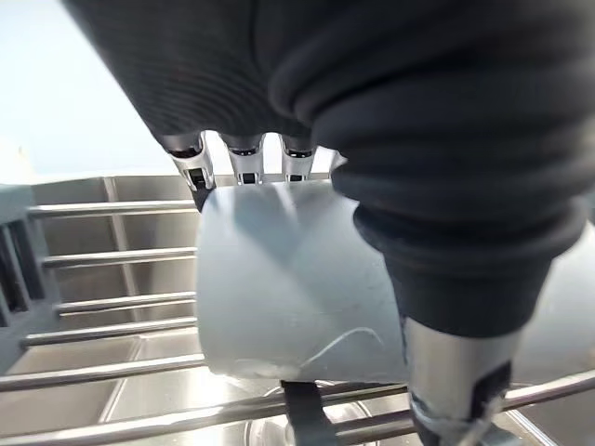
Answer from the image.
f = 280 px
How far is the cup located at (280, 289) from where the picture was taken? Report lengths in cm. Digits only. 10.6
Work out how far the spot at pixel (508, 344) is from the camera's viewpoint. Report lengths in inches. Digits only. 2.6
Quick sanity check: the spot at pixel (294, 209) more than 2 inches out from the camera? Yes
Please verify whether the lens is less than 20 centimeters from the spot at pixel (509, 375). Yes
